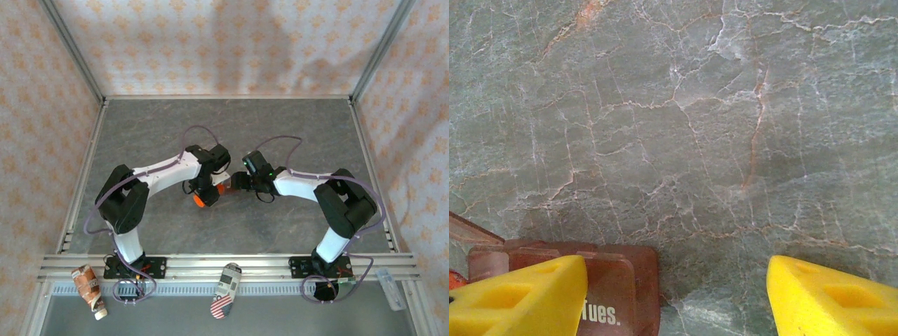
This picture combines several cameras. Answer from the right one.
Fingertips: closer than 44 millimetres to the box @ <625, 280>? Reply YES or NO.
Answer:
YES
